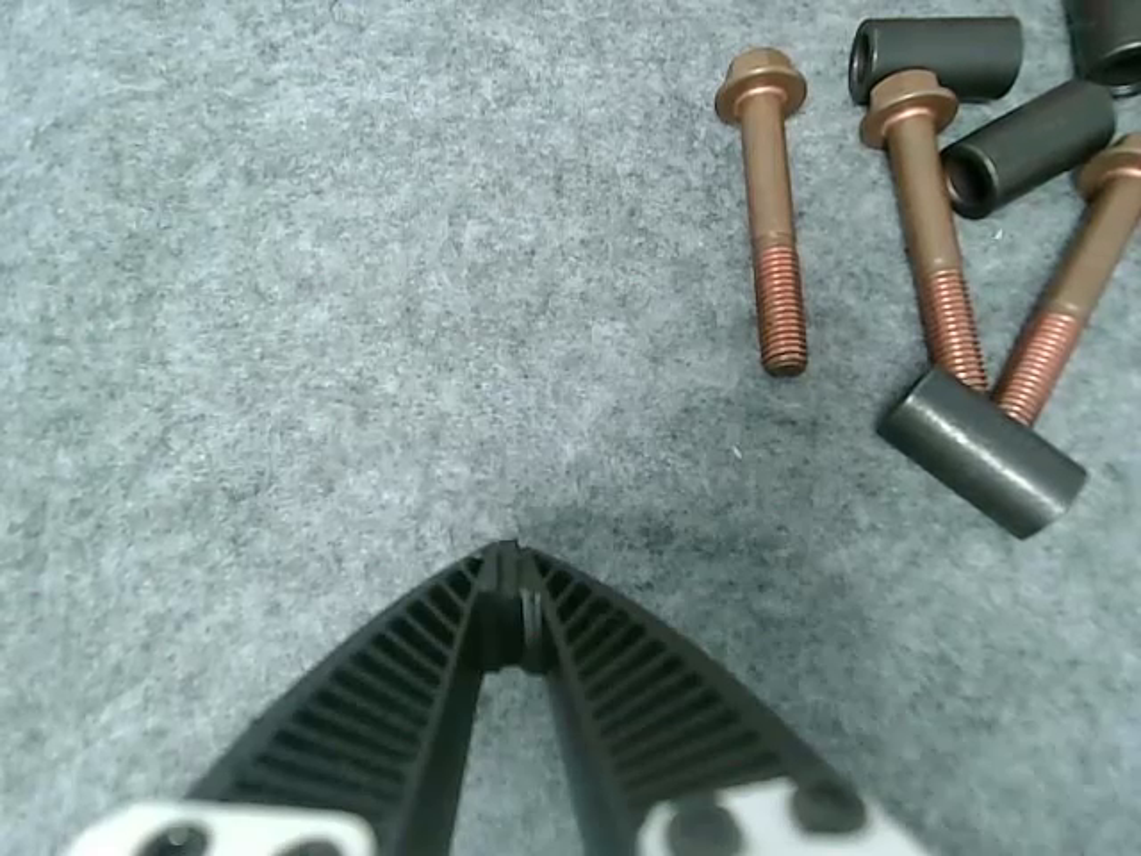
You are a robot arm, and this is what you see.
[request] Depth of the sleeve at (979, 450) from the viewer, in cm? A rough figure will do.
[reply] It's 15 centimeters away.
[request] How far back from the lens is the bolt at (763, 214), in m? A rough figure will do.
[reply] Maybe 0.18 meters.
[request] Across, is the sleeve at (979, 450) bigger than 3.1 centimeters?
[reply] no
